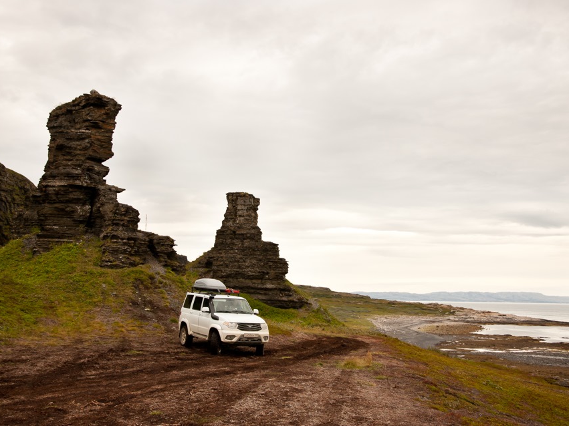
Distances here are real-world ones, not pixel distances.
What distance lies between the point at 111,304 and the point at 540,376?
34884 mm

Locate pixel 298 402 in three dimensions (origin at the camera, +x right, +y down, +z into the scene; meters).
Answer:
(0.39, 5.28, 11.88)

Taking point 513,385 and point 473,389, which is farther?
point 513,385

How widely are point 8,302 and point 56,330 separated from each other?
382 cm

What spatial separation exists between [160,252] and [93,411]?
3319cm

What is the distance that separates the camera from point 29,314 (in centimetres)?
2582

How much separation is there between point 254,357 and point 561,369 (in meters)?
35.0

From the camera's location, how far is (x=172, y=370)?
1581 cm

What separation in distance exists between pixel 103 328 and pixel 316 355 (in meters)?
14.2

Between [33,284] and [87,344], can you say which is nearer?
[87,344]

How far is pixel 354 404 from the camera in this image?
11964 millimetres

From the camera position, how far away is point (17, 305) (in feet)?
85.6

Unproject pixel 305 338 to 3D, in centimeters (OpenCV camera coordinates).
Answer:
(162, 988, 3360)

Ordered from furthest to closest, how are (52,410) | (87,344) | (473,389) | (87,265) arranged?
(87,265)
(87,344)
(473,389)
(52,410)

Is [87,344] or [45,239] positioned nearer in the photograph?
[87,344]

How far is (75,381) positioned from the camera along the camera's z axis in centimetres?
1367

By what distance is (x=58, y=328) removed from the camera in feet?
83.8

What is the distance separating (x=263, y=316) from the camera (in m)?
50.7

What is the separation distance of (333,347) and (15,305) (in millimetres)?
20359

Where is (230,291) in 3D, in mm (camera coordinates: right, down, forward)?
(-2981, 4318, 23293)

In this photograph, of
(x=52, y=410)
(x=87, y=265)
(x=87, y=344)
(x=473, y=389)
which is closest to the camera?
(x=52, y=410)

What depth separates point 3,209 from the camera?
250 feet

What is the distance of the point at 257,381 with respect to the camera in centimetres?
1434
